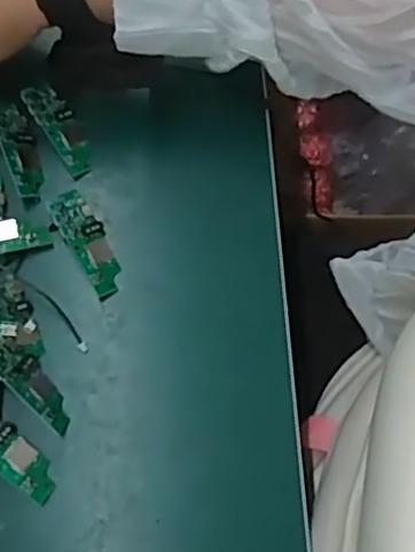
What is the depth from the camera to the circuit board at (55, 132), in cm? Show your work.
Edges: (30, 87), (87, 173)
Real span parallel to the image plane ≈ 6.8 cm
Apparent span = √((87 − 30)² + (173 − 87)²) = 103 px
Focal length ≈ 690 px
Depth = focal length × real span ÷ apparent span = 690 × 6.8 ÷ 103 = 45.6 cm
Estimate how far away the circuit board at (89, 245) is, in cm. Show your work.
Edges: (56, 198), (116, 293)
Real span parallel to the image plane ≈ 7.0 cm
Apparent span = √((116 − 56)² + (293 − 198)²) = 112 px
Depth = focal length × real span ÷ apparent span = 690 × 7.0 ÷ 112 = 43.1 cm
